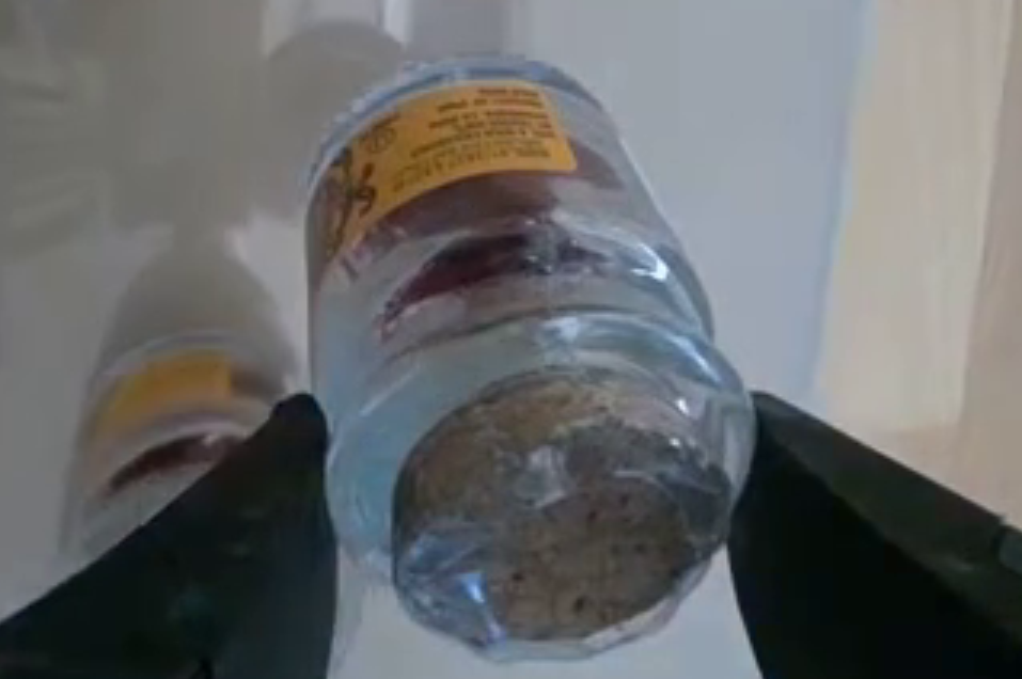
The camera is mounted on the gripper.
Q1. If you measured the jar at x=533, y=395 with a tape, what would you get along its longest side?
A1. Probably 0.062 meters.

Q2. How wide should I open the fingers to get around the jar at x=533, y=395?
A2. My estimate is 0.036 meters.

